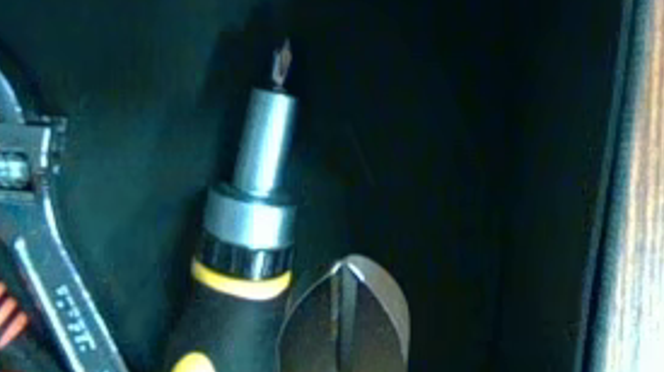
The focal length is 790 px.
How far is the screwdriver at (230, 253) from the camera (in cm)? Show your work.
Actual span: about 2.2 cm
Opposite edges: (197, 249), (290, 261)
Apparent span = sqrt((290 - 197)^2 + (261 - 249)^2) = 94 px
Distance = focal length * actual span / apparent span = 790 * 2.2 / 94 = 18.5 cm
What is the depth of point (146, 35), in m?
0.189
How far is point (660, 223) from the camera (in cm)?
20.4
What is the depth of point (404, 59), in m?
0.190
